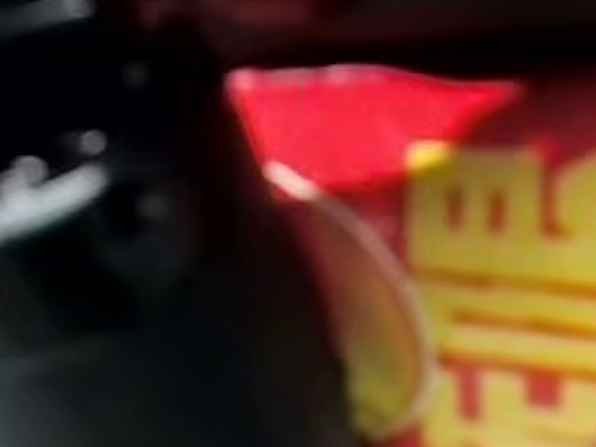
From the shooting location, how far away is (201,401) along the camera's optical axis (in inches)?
2.65

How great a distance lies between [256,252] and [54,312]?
0.68 inches

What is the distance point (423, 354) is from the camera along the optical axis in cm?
7.8

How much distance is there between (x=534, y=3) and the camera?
6.1 centimetres

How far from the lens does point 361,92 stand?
8.1 cm

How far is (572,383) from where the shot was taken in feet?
0.244

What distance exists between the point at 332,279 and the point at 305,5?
32 millimetres

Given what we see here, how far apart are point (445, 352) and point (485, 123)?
2.7 cm

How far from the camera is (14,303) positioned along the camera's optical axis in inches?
2.38

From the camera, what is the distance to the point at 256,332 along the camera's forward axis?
0.067 metres

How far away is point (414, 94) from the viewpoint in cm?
7.8

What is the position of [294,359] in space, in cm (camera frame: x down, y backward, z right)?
(1.4, -7.2, 0.0)

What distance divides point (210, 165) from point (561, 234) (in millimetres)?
38

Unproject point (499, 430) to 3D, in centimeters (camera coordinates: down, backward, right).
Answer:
(2.5, -7.8, 2.4)

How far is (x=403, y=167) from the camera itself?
3.00 inches

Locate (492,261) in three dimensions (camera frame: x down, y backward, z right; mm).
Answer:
(4, -73, 22)

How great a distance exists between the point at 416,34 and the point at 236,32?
0.017 meters
